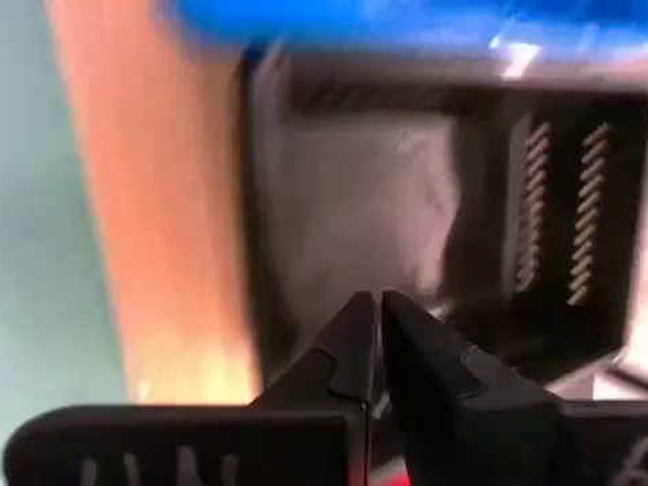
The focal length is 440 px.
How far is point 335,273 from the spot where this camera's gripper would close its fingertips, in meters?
0.072

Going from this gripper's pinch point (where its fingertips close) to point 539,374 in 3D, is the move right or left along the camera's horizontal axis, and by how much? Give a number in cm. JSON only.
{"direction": "right", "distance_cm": 6.7}

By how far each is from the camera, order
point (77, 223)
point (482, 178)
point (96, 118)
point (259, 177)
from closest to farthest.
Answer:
point (96, 118)
point (259, 177)
point (77, 223)
point (482, 178)

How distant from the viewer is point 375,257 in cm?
18.7

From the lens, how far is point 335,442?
36 mm

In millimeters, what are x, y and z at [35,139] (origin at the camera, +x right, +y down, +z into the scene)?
(-101, -36, 159)

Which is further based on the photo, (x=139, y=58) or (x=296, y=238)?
(x=296, y=238)

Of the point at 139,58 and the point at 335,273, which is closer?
the point at 139,58

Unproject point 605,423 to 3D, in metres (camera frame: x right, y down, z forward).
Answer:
(0.023, 0.015, 0.035)

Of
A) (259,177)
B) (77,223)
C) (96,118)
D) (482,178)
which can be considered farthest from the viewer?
(482,178)

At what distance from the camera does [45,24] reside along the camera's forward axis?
6.05 inches

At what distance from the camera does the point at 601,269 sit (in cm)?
18.0

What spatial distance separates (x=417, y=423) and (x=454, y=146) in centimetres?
14.1

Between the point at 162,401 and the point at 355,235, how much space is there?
94 millimetres

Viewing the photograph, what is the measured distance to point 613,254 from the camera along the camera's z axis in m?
0.175

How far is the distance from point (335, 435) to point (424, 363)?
0.039 meters

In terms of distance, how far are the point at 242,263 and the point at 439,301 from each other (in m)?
0.095

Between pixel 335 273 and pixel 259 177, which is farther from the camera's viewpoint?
pixel 335 273

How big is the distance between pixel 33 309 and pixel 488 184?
19.4 cm

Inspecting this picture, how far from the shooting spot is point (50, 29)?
15.4 cm

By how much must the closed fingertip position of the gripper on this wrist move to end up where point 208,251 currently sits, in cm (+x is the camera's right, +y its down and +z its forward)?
(-5.5, -1.5, 4.6)

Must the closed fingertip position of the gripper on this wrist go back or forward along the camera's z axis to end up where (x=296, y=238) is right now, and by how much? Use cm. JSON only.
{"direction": "forward", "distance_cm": 6.0}

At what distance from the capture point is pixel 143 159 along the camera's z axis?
13.8 centimetres

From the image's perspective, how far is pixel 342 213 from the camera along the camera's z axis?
17.6 cm

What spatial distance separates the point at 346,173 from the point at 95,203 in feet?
0.287

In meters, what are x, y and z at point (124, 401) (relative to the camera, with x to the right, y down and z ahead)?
(-0.087, 0.070, 0.198)

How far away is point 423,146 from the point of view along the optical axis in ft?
0.607
